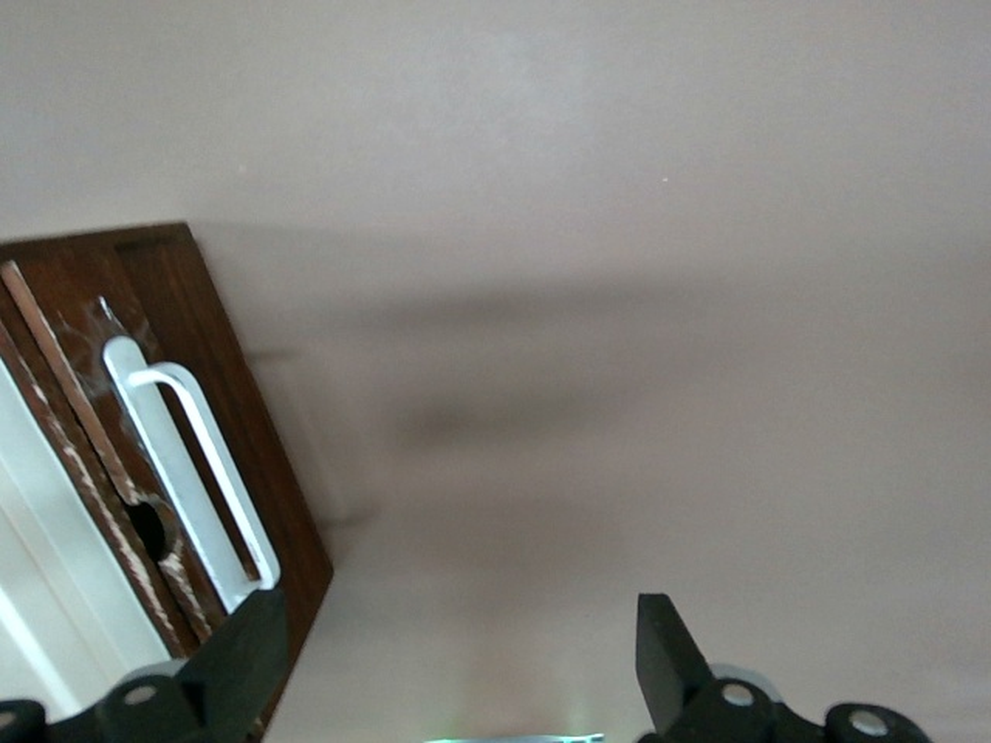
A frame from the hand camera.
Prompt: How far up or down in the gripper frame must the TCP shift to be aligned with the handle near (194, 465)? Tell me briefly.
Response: You'd move 4.3 cm down.

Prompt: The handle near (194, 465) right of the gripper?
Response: No

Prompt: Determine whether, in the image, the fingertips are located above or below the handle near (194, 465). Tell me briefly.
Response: The fingertips appear below the handle near (194, 465) in the image.

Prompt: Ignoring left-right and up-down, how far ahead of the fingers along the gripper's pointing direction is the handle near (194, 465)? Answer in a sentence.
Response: In the pointing direction, the distance still to close between the jaws and the handle near (194, 465) is 23.2 cm.

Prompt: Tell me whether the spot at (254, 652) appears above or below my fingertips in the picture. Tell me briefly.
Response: In the picture, the spot at (254, 652) is below the fingertips.

